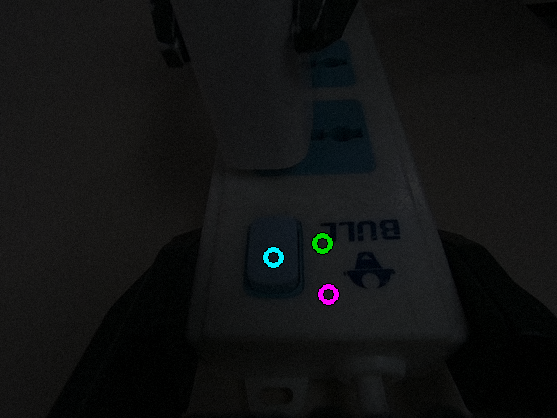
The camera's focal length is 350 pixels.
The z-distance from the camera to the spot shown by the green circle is 7.8 centimetres.
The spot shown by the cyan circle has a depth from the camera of 7.3 centimetres.
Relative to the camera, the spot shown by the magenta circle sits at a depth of 7.1 centimetres.
